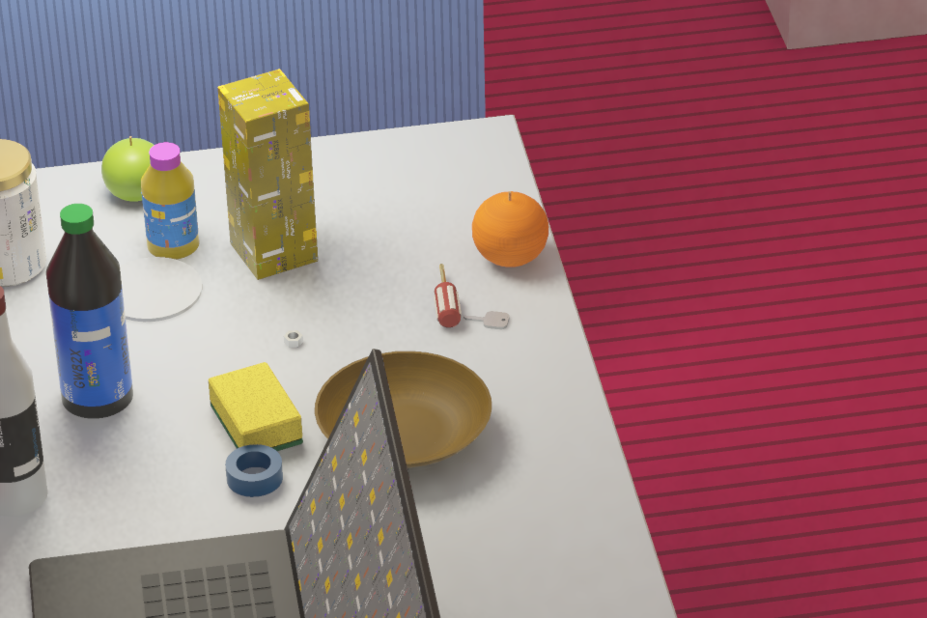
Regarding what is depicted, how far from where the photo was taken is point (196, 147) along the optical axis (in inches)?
144.66

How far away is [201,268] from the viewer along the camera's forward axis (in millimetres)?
3212

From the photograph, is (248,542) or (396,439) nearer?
(396,439)

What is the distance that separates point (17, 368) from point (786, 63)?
1.99 meters

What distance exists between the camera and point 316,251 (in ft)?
10.53

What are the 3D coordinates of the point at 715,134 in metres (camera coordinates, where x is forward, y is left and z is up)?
(4.462, -0.347, 0.240)

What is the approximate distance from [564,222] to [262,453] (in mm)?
1407

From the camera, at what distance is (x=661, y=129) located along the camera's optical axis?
447.3cm

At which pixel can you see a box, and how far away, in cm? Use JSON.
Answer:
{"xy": [268, 173], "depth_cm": 312.6}

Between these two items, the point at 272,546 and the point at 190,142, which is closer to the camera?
the point at 272,546

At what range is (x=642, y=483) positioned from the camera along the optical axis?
3.89m

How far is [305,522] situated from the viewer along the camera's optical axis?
283.6cm

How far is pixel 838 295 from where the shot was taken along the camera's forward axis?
4169 mm

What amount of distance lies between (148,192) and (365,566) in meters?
0.65

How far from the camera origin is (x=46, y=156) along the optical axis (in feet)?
11.97

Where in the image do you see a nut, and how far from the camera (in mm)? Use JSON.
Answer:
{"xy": [293, 338], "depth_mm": 3120}

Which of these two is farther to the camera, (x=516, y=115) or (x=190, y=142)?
(x=516, y=115)

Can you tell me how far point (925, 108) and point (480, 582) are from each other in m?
1.85

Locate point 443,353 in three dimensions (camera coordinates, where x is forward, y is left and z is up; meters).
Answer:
(3.098, 0.019, -0.043)
